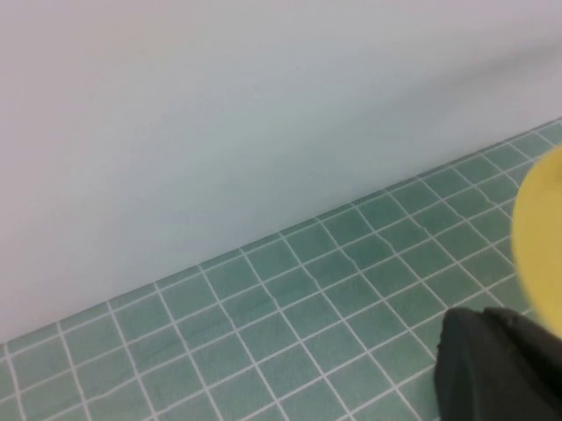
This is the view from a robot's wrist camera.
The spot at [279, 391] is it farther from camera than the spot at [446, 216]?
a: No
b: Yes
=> a: No
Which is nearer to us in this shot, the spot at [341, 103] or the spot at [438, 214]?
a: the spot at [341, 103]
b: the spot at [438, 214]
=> a: the spot at [341, 103]
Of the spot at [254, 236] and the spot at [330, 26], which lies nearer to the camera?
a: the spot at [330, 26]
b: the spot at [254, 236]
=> a: the spot at [330, 26]
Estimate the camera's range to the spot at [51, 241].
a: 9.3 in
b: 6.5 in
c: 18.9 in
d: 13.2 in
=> c: 18.9 in
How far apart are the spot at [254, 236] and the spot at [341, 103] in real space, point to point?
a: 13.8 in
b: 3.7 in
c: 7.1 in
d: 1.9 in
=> c: 7.1 in
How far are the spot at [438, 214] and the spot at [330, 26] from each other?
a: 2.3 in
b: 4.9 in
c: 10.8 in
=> c: 10.8 in
